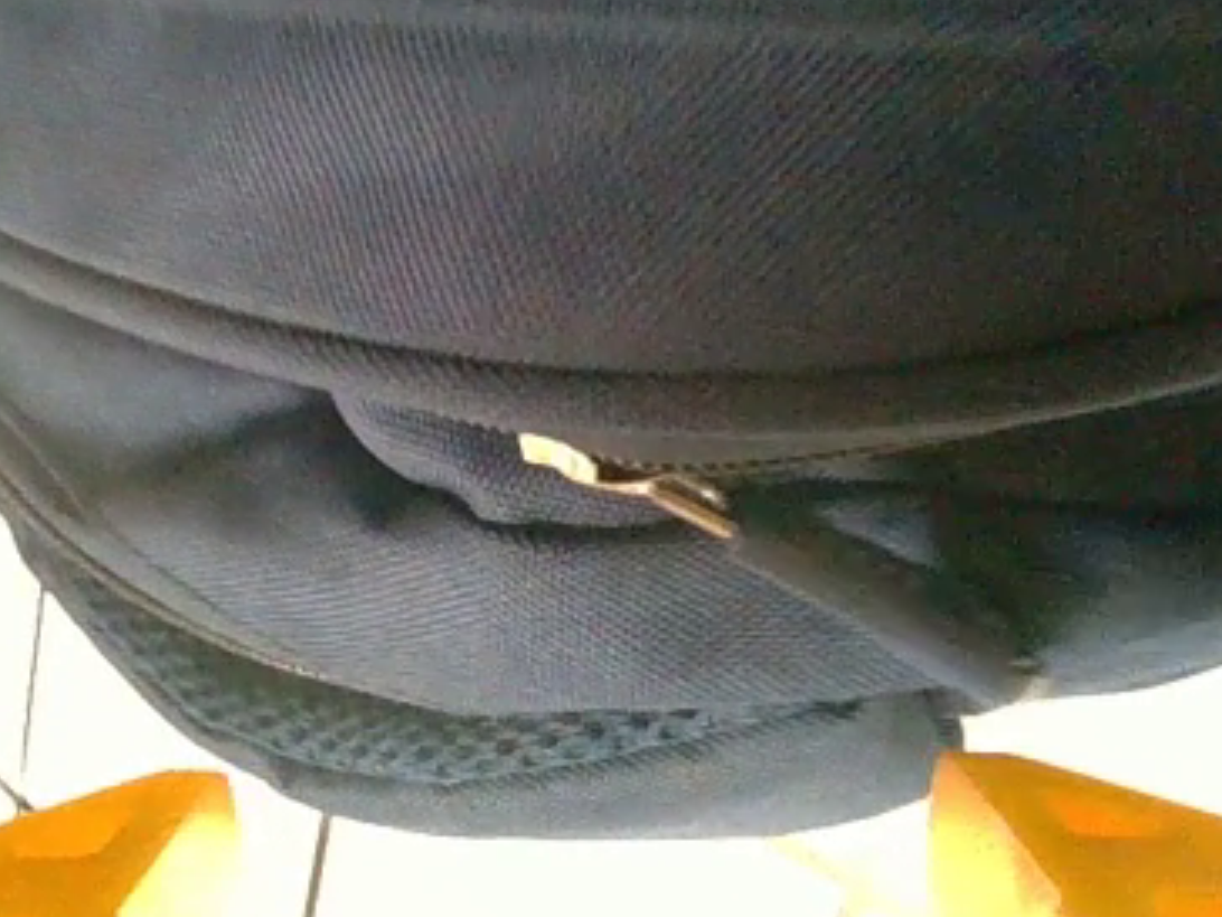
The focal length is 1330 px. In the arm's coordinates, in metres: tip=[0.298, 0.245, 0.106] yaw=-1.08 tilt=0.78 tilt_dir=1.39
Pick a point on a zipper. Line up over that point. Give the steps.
Zipper: at (904, 606)
Going straight down, the gripper lands at: (785, 727)
Offset right in the picture ≈ 0.012 m
Offset up in the picture ≈ 0.013 m
Picture right, in the arm's axes = (cos(yaw), sin(yaw)) = (cos(-1.08), sin(-1.08)) = (0.471, -0.882)
Picture up, in the arm's axes = (-sin(yaw), cos(yaw)) = (0.882, 0.471)
Move = offset right × picture right + offset up × picture up = 0.012 × (0.471, -0.882) + 0.013 × (0.882, 0.471) = (0.017, -0.004) m
Goal = tip + move = (0.298, 0.245) + (0.017, -0.004) = (0.315, 0.241) m
Length of the move = √(0.017² + (-0.004)²) = 0.017 m
Lined up before the move (within 0.02 m)? 0.017 < 0.02, so yes
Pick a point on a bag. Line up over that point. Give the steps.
Bag: at (689, 162)
Going straight down, the gripper lands at: (785, 727)
Offset right in the picture ≈ 0.005 m, after correcting for the viewing angle (in raw pixels, the point is left of the landing spot)
Offset up in the picture ≈ 0.047 m
Picture right, in the arm's axes = (cos(yaw), sin(yaw)) = (cos(-1.08), sin(-1.08)) = (0.471, -0.882)
Picture up, in the arm's axes = (-sin(yaw), cos(yaw)) = (0.882, 0.471)
Move = offset right × picture right + offset up × picture up = 0.005 × (0.471, -0.882) + 0.047 × (0.882, 0.471) = (0.044, 0.018) m
Goal = tip + move = (0.298, 0.245) + (0.044, 0.018) = (0.342, 0.263) m
Length of the move = √(0.044² + 0.018²) = 0.048 m
Lined up before the move (within 0.02 m)? 0.048 ≥ 0.02, so no
